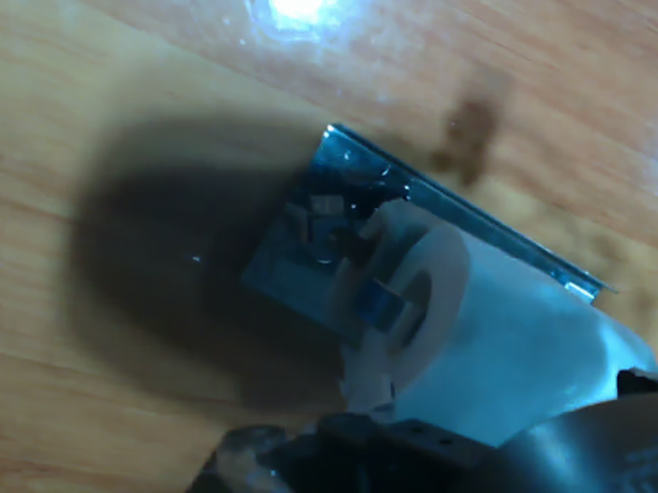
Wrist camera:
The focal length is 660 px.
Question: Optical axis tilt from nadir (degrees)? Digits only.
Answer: 16

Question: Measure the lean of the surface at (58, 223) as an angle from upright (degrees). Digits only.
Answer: 90

